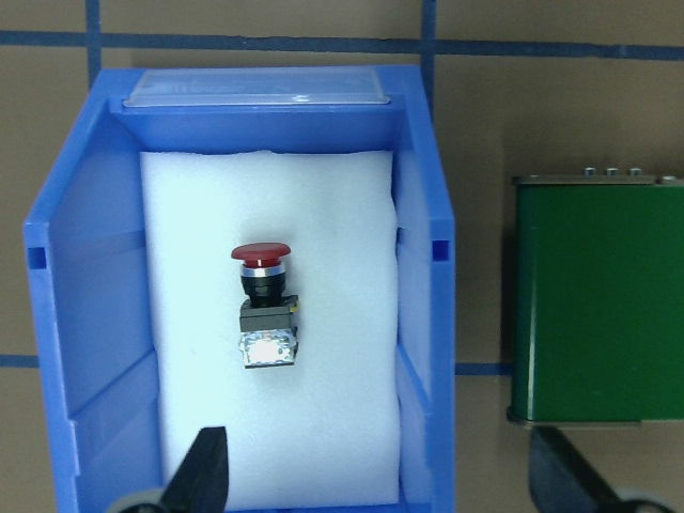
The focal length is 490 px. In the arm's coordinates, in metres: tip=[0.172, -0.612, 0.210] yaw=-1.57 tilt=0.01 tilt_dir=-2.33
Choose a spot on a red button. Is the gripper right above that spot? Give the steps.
Red button: pixel (260, 255)
Spot straight below the gripper: (361, 311)
Gap right in the image ≈ -0.064 m
Gap up in the image ≈ 0.042 m
Image right, in the arm's axes = (cos(yaw), sin(yaw)) = (cos(-1.57), sin(-1.57)) = (0.001, -1.000)
Image up, in the arm's axes = (-sin(yaw), cos(yaw)) = (1.000, 0.001)
Move = gap right * image right + gap up * image up = -0.064 * (0.001, -1.000) + 0.042 * (1.000, 0.001) = (0.042, 0.064) m
Goal = tip + move = (0.172, -0.612) + (0.042, 0.064) = (0.214, -0.548) m
Length of the move = sqrt(0.042^2 + 0.064^2) = 0.077 m
Lined up (within 0.02 m)? 0.077 >= 0.02, so no
